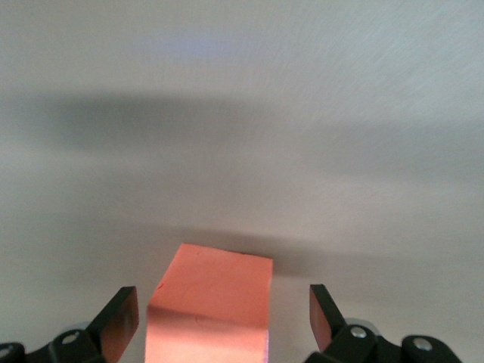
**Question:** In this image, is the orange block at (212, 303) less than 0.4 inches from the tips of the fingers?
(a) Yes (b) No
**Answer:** b

